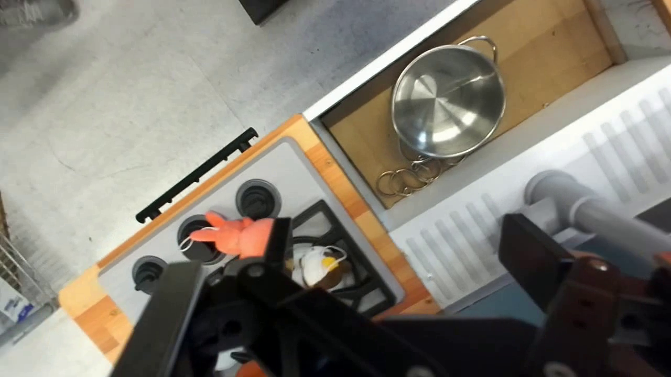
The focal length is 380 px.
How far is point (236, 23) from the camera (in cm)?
93.5
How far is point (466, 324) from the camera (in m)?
0.09
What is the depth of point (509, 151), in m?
0.41
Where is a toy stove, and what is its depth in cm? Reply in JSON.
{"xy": [273, 189], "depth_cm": 39.8}
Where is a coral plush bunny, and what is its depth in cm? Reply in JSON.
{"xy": [238, 236], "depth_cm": 38.5}
